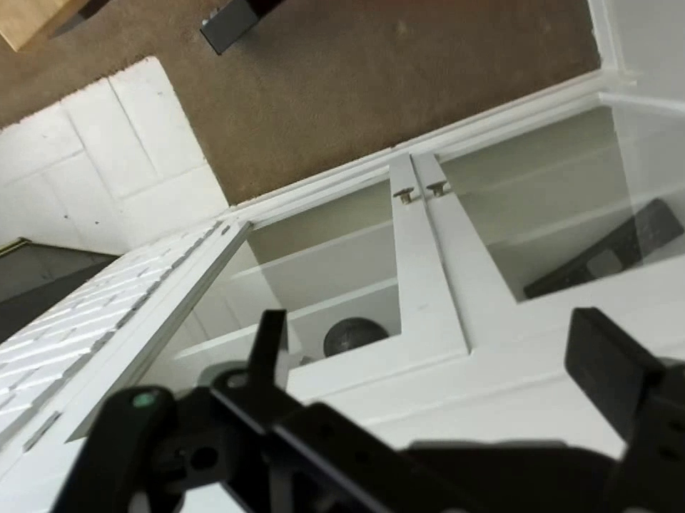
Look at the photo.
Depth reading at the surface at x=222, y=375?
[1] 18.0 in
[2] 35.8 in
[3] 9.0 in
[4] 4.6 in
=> [4] 4.6 in
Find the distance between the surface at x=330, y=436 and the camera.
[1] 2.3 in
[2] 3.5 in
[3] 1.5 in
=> [2] 3.5 in
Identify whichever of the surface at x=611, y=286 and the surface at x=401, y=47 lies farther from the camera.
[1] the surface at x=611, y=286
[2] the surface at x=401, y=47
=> [2] the surface at x=401, y=47
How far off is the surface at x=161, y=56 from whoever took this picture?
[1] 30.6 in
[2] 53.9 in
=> [2] 53.9 in
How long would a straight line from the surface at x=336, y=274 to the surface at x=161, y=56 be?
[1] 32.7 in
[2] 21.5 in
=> [1] 32.7 in
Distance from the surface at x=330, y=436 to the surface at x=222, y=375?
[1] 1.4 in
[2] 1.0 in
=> [1] 1.4 in
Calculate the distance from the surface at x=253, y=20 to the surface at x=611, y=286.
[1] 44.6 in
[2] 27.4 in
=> [1] 44.6 in
